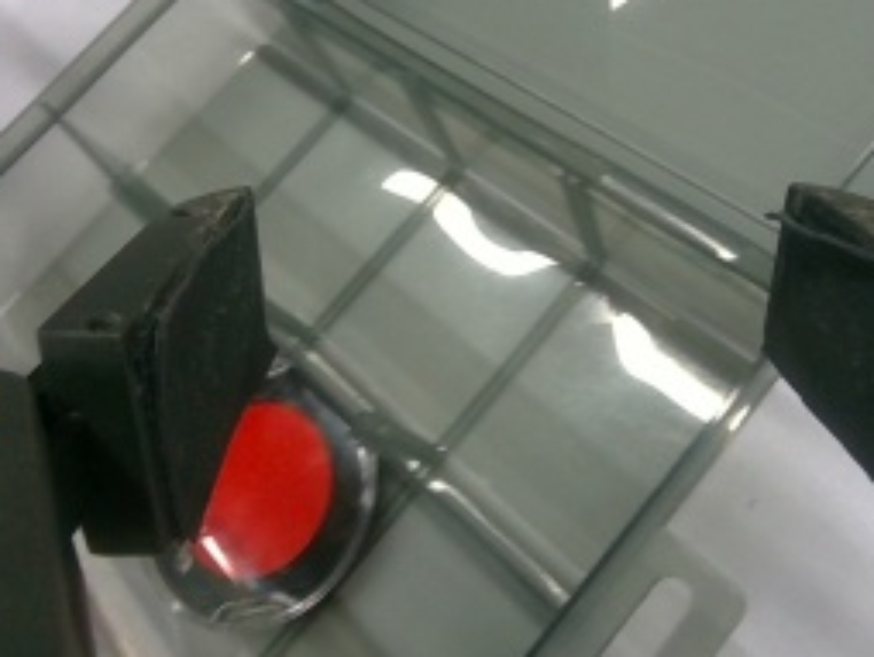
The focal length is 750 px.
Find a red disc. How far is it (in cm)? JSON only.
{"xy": [270, 503], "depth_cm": 17.2}
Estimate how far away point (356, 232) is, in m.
0.208
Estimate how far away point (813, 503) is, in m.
0.149
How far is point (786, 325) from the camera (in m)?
0.095
